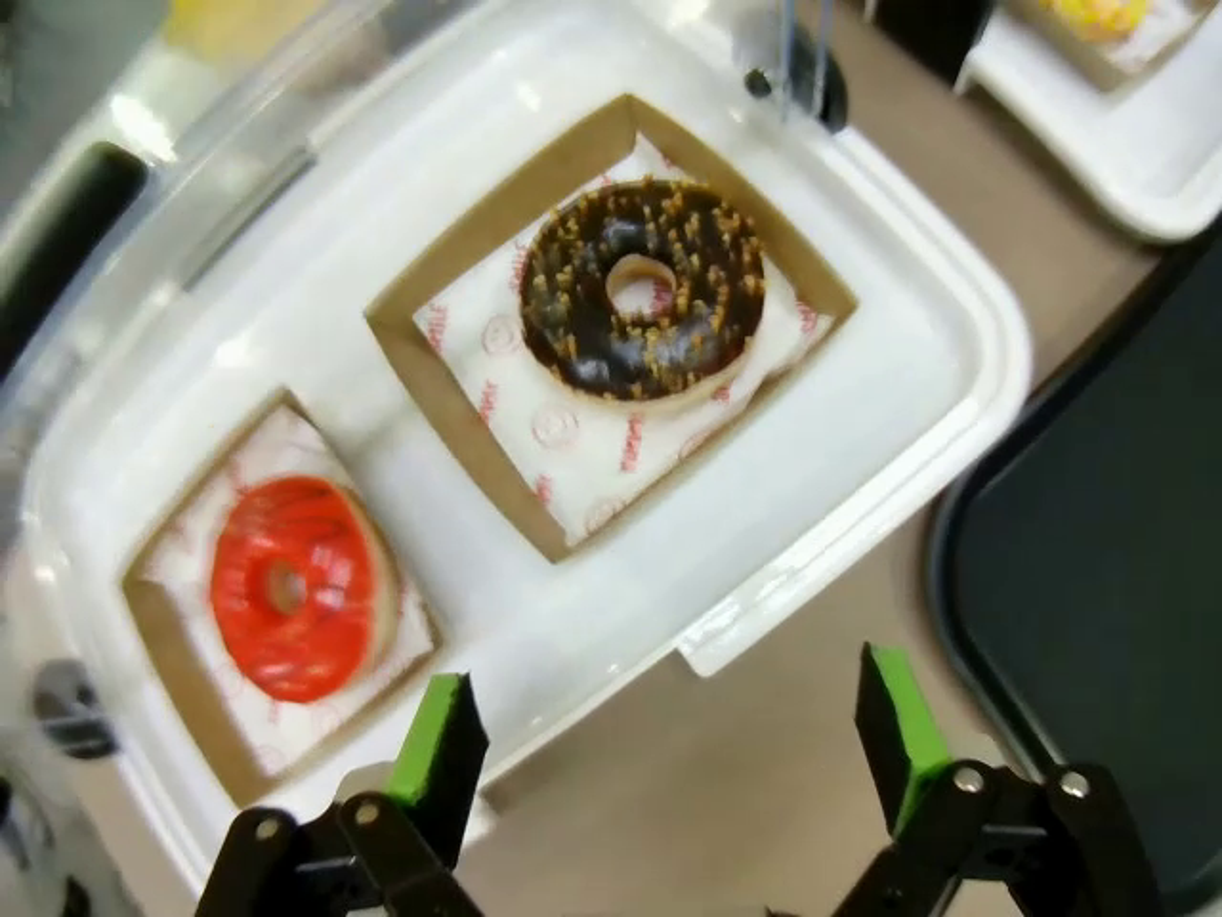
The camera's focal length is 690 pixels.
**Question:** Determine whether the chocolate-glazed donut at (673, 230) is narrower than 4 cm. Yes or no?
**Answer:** no

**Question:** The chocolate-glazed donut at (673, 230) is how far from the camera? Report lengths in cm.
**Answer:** approximately 24.4 cm

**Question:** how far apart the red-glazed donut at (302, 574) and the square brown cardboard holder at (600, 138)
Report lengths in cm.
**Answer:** approximately 21.2 cm

